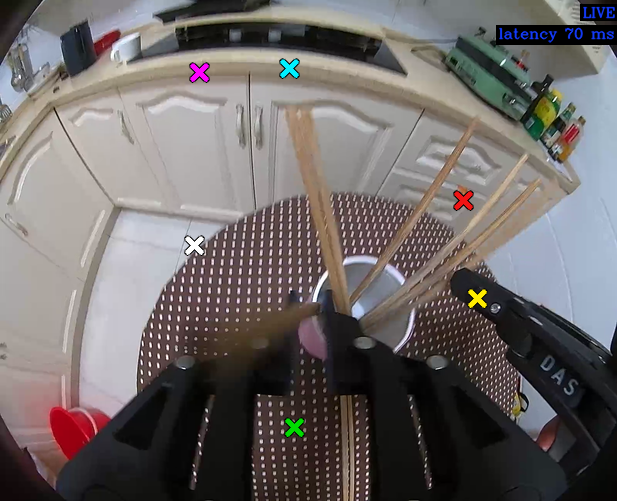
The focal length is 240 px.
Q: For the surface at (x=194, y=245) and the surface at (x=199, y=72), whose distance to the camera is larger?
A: The surface at (x=194, y=245)
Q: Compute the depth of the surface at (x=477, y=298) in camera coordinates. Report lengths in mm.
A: 102mm
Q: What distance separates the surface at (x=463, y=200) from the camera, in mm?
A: 706mm
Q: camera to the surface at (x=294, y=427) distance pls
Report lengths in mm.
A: 194mm
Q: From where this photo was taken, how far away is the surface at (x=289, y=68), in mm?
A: 396mm
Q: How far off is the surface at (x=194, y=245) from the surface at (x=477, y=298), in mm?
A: 1082mm
